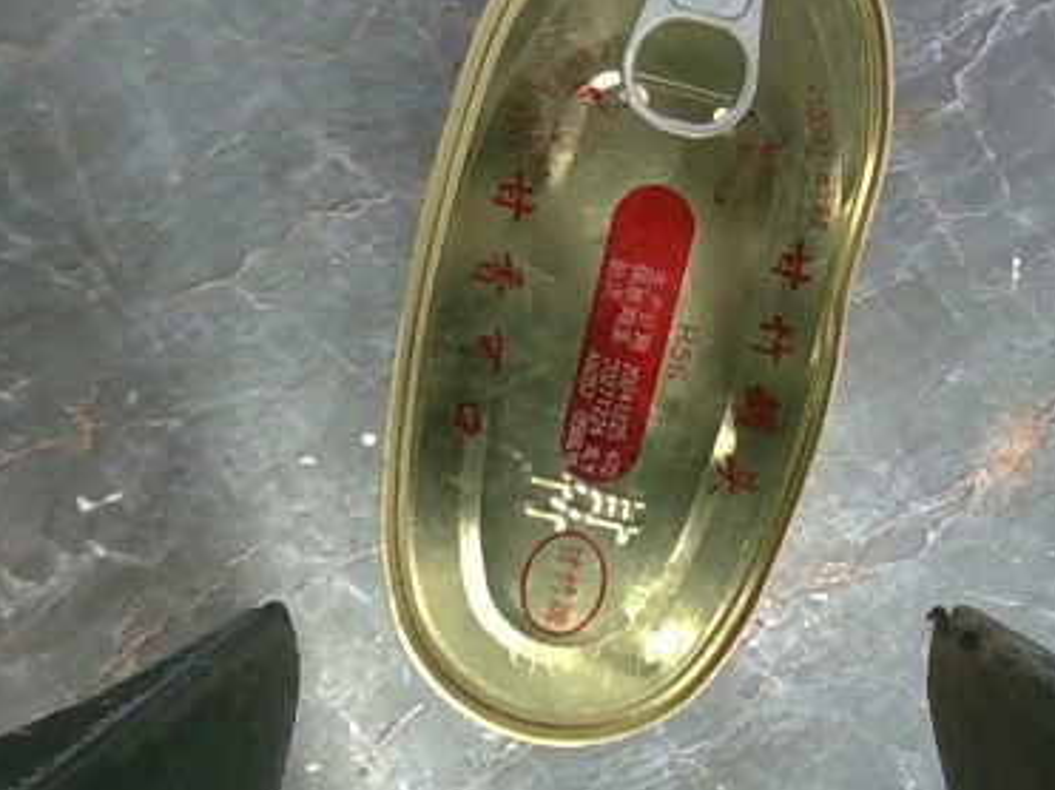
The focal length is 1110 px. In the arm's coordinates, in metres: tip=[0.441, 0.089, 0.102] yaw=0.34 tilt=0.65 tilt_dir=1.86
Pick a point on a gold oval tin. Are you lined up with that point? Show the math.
Gold oval tin: pixel (641, 288)
Where the gripper would land if lowered vertically: (599, 551)
Error right in the picture ≈ 0.008 m
Error up in the picture ≈ 0.046 m
Picture right, in the arm's axes = (cos(yaw), sin(yaw)) = (cos(0.34), sin(0.34)) = (0.943, 0.333)
Picture up, in the arm's axes = (-sin(yaw), cos(yaw)) = (-0.333, 0.943)
Move = error right × picture right + error up × picture up = 0.008 × (0.943, 0.333) + 0.046 × (-0.333, 0.943) = (-0.008, 0.046) m
New position = tip + move = (0.441, 0.089) + (-0.008, 0.046) = (0.433, 0.135) m
Distance to move = √((-0.008)² + 0.046²) = 0.047 m
Lined up (within 0.02 m)? 0.047 ≥ 0.02, so no
